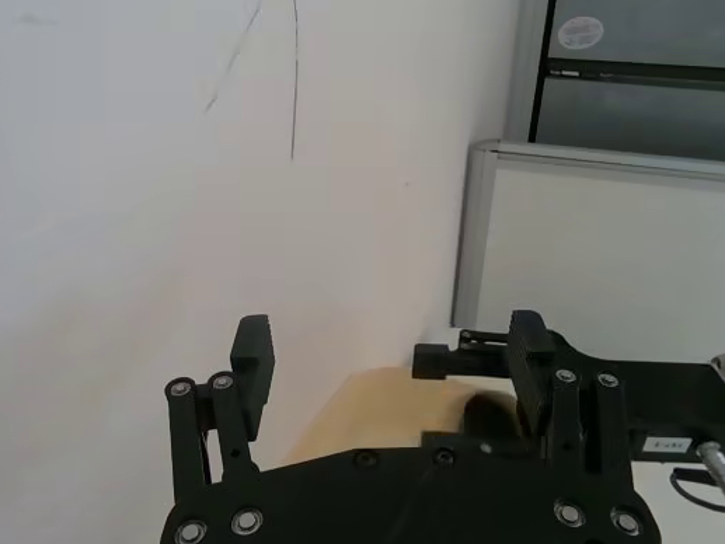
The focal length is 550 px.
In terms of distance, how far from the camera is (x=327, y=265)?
0.476m

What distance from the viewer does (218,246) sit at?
328 mm

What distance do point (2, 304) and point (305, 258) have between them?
0.251 m

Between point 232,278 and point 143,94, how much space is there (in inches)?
5.20

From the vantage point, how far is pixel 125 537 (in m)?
0.293

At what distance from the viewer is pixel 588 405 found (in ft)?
0.475

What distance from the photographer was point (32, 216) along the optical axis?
208 millimetres

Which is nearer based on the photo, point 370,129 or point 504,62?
point 370,129

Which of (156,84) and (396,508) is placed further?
(156,84)

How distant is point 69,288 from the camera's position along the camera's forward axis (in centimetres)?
23.2

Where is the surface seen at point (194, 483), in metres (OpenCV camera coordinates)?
(-0.041, 0.052, 0.135)

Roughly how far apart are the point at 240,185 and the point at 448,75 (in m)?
0.488

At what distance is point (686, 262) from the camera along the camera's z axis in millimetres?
906

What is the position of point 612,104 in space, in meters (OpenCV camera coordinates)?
(0.564, -0.379, 1.235)

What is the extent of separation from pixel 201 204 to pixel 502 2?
35.49 inches

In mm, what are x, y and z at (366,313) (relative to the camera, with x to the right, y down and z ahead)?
(5, 44, 592)

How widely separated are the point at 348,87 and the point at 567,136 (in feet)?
3.266

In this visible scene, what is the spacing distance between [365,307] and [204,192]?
0.304 meters

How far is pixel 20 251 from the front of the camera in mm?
206

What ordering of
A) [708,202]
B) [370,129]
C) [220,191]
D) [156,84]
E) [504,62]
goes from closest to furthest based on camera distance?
[156,84] → [220,191] → [370,129] → [708,202] → [504,62]

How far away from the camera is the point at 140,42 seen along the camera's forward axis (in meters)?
0.238

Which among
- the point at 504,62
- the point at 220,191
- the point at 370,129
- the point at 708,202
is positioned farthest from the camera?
the point at 504,62

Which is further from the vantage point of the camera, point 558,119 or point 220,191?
point 558,119
